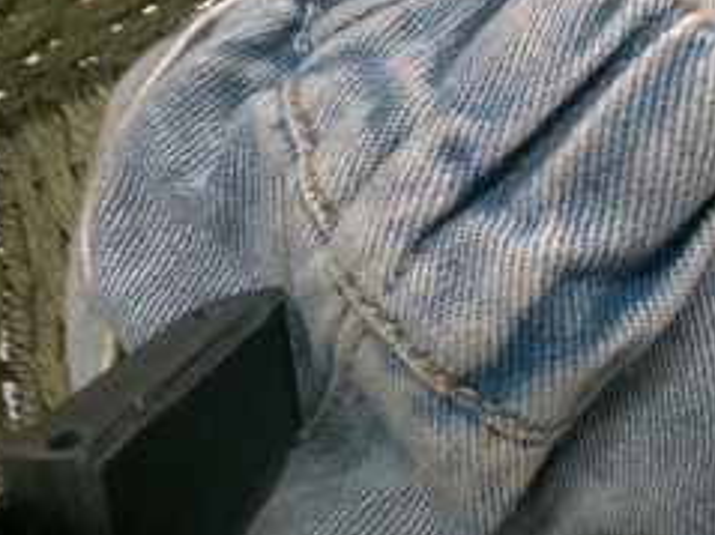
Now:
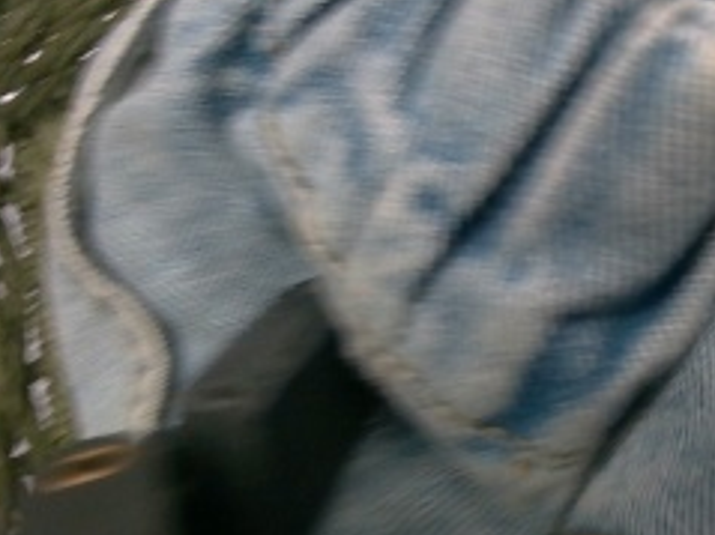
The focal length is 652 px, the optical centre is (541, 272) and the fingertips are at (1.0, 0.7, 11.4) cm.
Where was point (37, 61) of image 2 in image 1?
[36, 63]
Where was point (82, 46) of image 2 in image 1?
[84, 52]
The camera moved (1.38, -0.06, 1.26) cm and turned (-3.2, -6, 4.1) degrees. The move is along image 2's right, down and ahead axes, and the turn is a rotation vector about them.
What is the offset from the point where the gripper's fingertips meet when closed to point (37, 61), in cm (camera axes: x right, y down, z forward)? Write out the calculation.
Same point in image 1: (36, 63)
Lens distortion: small
With the camera's turn undone = (36, 63) rotated by (3.2, 6, -4.1) degrees = (116, 71)
Disparity in x = 116 − 37 = 79 px
Pixels from centre = 116 − 541 = -425 px
Depth = (focal length × move right − pixels from centre × move ahead) ÷ disparity = (652 × 1.38 − (-425) × 1.26) ÷ 79 = (899.76 − (-535.5)) ÷ 79 = 1435.26 ÷ 79 = 18.2 cm
Right of the camera ≈ -14.3 cm
Down from the camera ≈ -6.0 cm
From the fingertips = (right, down, depth) − fingertips = (-14.3, -6.0, 18.2) − (1.0, 0.7, 11.4) = (-15.3, -6.7, 6.8) cm
Between the fingers? no
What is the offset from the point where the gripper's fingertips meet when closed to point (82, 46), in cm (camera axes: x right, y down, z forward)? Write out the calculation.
Same point in image 1: (84, 52)
Lens distortion: small
With the camera's turn undone = (84, 52) rotated by (3.2, 6, -4.1) degrees = (157, 56)
Disparity in x = 157 − 82 = 75 px
Pixels from centre = 157 − 541 = -384 px
Depth = (focal length × move right − pixels from centre × move ahead) ÷ disparity = (652 × 1.38 − (-384) × 1.26) ÷ 75 = (899.76 − (-483.84)) ÷ 75 = 1383.6 ÷ 75 = 18.4 cm
Right of the camera ≈ -13.1 cm
Down from the camera ≈ -6.5 cm
From the fingertips = (right, down, depth) − fingertips = (-13.1, -6.5, 18.4) − (1.0, 0.7, 11.4) = (-14.1, -7.2, 7.0) cm
Between the fingers? no
